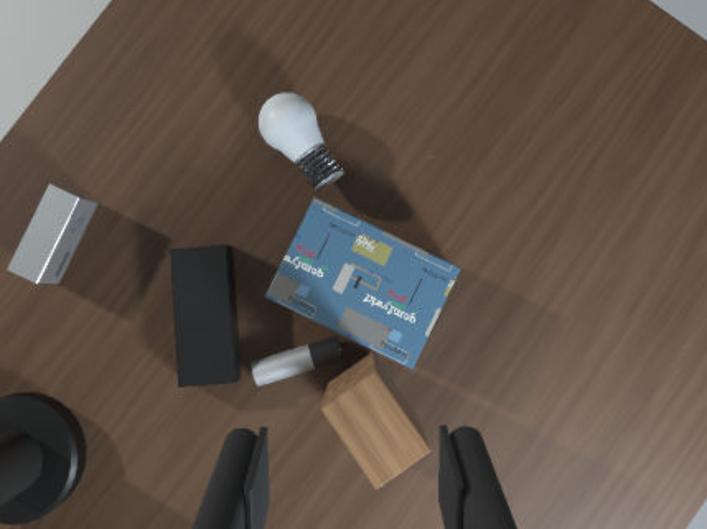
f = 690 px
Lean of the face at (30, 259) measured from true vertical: 90 deg
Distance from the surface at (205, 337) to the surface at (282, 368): 5.9 cm
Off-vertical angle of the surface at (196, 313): 90 deg
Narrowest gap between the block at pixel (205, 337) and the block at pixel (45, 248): 7.0 cm
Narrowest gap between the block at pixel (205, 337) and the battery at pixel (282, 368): 0.9 cm
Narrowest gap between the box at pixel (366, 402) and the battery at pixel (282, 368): 0.8 cm
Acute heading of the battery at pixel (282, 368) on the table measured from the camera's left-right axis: 17 deg
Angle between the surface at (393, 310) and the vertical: 90 deg
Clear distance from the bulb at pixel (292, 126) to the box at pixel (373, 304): 0.6 cm
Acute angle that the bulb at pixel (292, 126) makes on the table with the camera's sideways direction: 55 deg
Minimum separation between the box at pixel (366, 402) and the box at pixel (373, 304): 0.5 cm
